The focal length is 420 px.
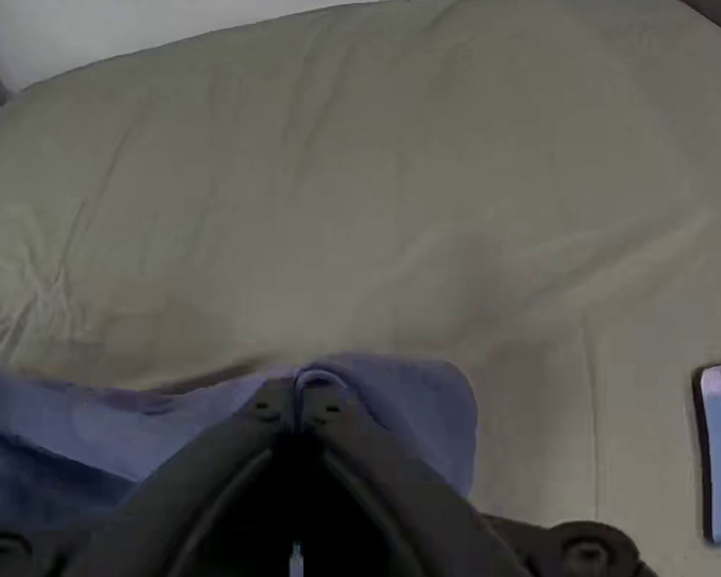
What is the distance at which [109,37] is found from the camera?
947 millimetres

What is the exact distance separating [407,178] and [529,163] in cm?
14.4

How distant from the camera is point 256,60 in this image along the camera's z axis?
2.354 feet

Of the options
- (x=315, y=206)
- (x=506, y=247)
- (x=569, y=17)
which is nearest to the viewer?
(x=506, y=247)

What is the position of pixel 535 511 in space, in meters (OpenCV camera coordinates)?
(0.130, 0.168, 0.273)

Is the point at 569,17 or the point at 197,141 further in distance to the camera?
the point at 569,17

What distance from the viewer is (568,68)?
0.531m

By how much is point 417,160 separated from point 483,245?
141 mm

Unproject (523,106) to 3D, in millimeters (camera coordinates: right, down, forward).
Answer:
(224, -228, 497)

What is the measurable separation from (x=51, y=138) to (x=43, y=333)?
0.554 meters

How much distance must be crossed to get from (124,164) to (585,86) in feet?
2.350

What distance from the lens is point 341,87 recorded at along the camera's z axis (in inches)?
23.44

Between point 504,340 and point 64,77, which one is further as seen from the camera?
point 64,77

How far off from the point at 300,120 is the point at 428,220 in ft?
0.878

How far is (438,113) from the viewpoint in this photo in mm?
519

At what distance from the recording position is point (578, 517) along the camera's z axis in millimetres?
263

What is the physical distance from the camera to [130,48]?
0.987m

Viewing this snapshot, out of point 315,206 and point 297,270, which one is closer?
point 297,270

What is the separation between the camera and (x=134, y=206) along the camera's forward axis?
0.512 metres

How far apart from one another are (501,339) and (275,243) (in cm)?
24.6

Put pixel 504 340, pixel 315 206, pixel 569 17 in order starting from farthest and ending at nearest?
pixel 569 17
pixel 315 206
pixel 504 340

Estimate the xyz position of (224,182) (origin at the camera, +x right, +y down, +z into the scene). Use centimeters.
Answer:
(-17.5, -13.4, 50.9)

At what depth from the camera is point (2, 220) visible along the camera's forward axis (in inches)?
21.85
